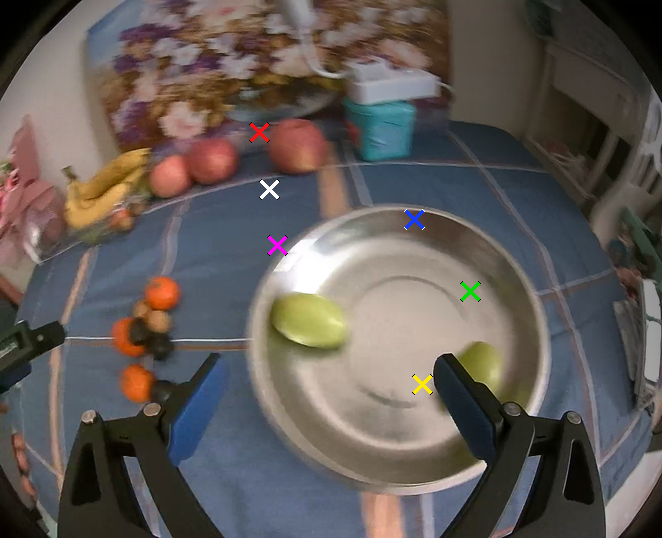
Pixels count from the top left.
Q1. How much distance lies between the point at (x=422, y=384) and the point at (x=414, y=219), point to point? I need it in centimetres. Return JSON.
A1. {"value_cm": 14.7}

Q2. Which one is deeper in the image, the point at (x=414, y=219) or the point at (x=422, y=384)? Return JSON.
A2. {"value": "point at (x=414, y=219)"}

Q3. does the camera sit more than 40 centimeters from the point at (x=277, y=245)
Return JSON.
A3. {"value": false}

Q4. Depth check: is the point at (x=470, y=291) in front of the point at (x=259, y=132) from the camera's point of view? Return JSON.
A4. {"value": true}

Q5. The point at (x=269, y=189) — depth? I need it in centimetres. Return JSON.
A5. {"value_cm": 30.0}

